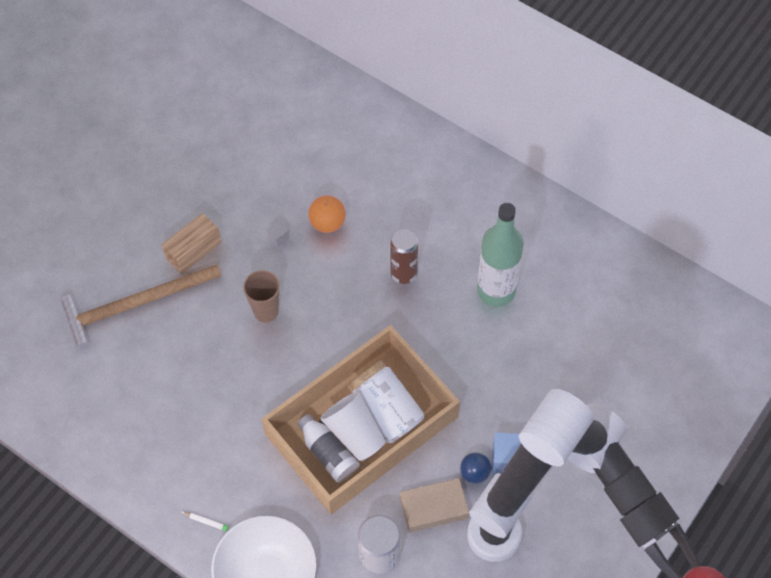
what is distance of the block at <192, 243> to the camera
Answer in m. Tell me briefly.

The block at <192, 243> is at a depth of 2.65m.

Quick one: depth of the spot at <326, 376> in m? Tell me briefly.

The estimated depth of the spot at <326, 376> from the camera is 2.50m.

Depth reading at the cup at <354, 426> in m? Tell me briefly.

The distance between the lens and the cup at <354, 426> is 2.40m.

How far back from the lens is the spot at <473, 273> in m? Tell me briefly.

The z-distance from the camera to the spot at <473, 273> is 2.68m.

Work out how far the bottle at <500, 259> is from the cup at <354, 426>. Answer in m. Tell me briefly.

The cup at <354, 426> lies at a distance from the bottle at <500, 259> of about 0.40m.

Estimate the camera's range to the bottle at <500, 259>. Answer in m. Tell me briefly.

The bottle at <500, 259> sits 2.48m from the camera.

Distance from the spot at <596, 180> to the block at <192, 243> in m? Tell me briefly.

The real-world distance between the block at <192, 243> and the spot at <596, 180> is approximately 0.80m.

